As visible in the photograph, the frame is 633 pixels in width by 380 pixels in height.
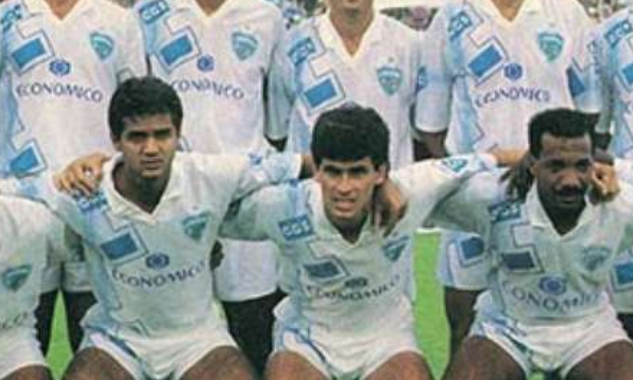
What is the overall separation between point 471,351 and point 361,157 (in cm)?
77

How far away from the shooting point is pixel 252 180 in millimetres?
4953

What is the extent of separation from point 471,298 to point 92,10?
63.6 inches

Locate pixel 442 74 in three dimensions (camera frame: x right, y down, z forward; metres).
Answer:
(0.44, -0.40, 5.50)

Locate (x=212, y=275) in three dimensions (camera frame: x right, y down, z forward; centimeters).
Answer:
(-34, 28, 517)

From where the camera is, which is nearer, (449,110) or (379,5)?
(449,110)

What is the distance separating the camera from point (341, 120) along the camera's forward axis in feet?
15.8

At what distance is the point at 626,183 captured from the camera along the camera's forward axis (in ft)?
16.6

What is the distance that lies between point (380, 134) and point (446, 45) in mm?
810

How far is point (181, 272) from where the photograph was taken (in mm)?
4932

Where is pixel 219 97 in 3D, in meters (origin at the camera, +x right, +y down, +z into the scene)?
(-0.33, -0.32, 5.47)

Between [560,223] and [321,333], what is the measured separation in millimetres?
828

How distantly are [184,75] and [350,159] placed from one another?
0.97 metres

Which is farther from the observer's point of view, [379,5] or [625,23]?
[379,5]

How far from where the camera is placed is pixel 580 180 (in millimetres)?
4854

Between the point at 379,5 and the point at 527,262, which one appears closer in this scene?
the point at 527,262

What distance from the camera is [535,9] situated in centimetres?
546

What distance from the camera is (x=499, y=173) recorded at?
5.05 m

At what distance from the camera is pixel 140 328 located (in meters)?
4.95

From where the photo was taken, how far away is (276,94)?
5.61 metres

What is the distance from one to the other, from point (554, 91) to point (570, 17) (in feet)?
0.90
